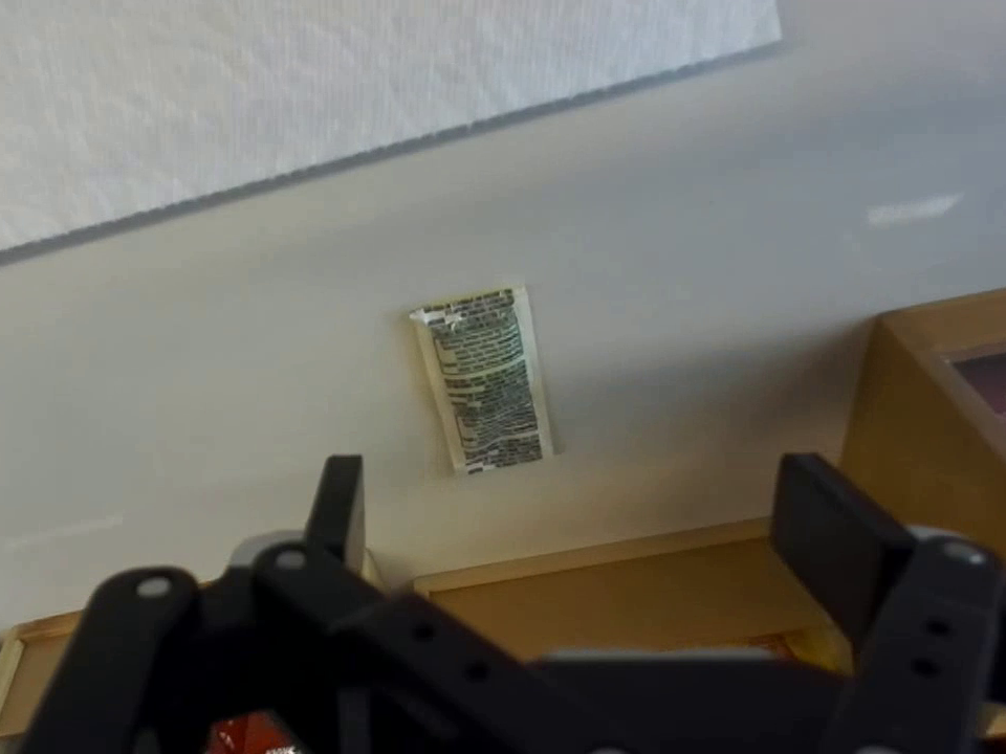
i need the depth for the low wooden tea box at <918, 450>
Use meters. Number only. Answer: 0.243
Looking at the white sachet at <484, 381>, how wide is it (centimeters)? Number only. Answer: 3.6
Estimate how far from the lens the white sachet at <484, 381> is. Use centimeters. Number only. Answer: 25.8
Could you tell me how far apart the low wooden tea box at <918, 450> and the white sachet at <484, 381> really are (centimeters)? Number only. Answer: 13.8
